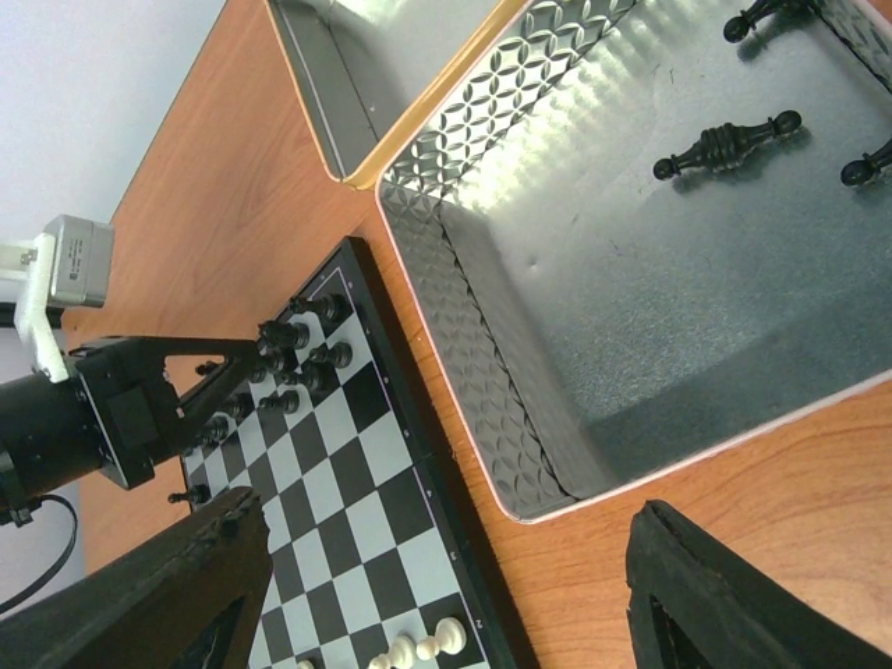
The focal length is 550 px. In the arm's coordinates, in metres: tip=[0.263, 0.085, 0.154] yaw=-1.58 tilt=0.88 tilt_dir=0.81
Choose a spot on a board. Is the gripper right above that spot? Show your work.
Board: pixel (382, 554)
Spot straight below the gripper: (711, 439)
Gap right in the picture ≈ -0.166 m
Gap up in the picture ≈ -0.074 m
Picture right, in the arm's axes = (cos(yaw), sin(yaw)) = (cos(-1.58), sin(-1.58)) = (-0.009, -1.000)
Picture up, in the arm's axes = (-sin(yaw), cos(yaw)) = (1.000, -0.009)
Move = gap right × picture right + gap up × picture up = -0.166 × (-0.009, -1.000) + (-0.074) × (1.000, -0.009) = (-0.073, 0.167) m
Goal = tip + move = (0.263, 0.085) + (-0.073, 0.167) = (0.190, 0.252) m
Distance to move = √((-0.073)² + 0.167²) = 0.182 m
Lined up (within 0.02 m)? 0.182 ≥ 0.02, so no
